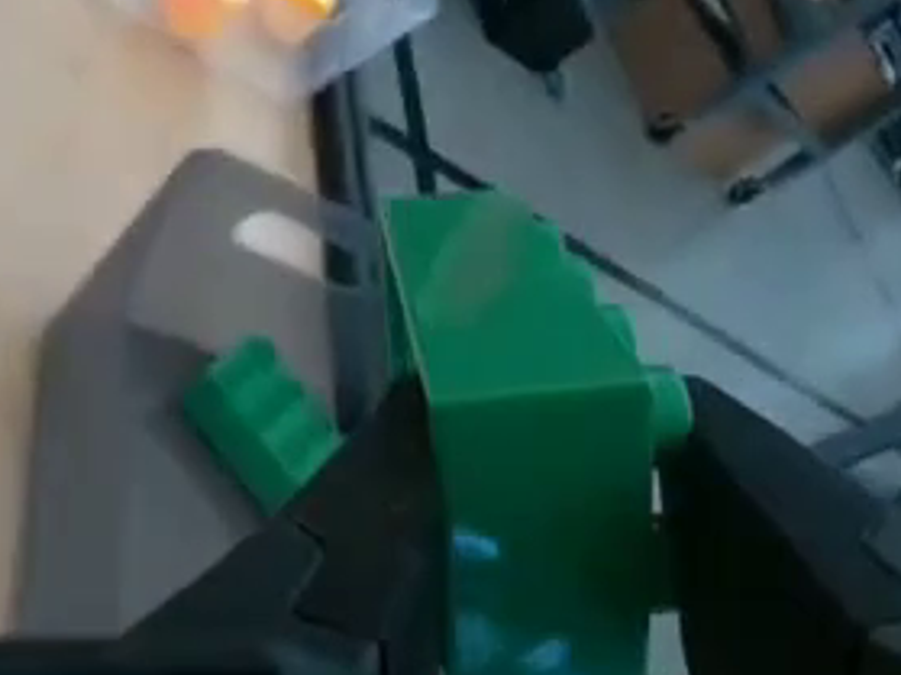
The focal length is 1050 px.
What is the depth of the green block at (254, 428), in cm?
33.4
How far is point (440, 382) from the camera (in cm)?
8.8
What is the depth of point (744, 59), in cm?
352.3
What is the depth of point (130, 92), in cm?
41.1
